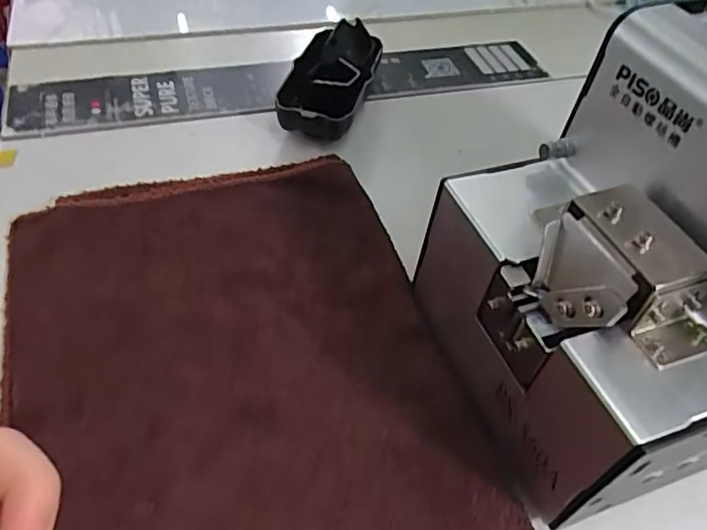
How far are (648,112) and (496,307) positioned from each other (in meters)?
0.087

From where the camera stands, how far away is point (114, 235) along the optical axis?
300 mm

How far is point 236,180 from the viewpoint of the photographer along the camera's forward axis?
13.00 inches

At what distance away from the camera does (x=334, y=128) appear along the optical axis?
0.354 m

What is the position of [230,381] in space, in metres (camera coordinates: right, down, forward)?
(-0.055, 0.052, 0.254)

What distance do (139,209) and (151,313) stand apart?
0.220 ft

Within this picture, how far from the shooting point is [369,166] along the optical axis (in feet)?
1.470

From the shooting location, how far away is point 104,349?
0.260 m

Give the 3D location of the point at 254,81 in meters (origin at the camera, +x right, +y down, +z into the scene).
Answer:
(-0.071, -0.130, 0.405)

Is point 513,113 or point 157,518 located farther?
point 513,113

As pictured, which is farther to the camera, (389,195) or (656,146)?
(389,195)

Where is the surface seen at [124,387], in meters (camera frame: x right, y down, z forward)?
(-0.101, 0.054, 0.247)

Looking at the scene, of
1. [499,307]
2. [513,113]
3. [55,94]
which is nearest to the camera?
[499,307]

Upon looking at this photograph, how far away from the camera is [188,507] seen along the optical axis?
0.714 feet

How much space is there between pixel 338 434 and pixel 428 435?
1.53 inches

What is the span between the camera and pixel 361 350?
27.2 centimetres

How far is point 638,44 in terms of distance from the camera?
0.694 feet

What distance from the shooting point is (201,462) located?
0.752 ft

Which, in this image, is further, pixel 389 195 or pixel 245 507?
pixel 389 195

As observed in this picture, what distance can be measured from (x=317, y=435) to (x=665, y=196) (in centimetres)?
16.2

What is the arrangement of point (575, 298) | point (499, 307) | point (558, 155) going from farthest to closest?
point (558, 155), point (499, 307), point (575, 298)

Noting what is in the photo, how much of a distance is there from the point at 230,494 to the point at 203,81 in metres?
0.293

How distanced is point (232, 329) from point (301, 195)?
9.6 centimetres
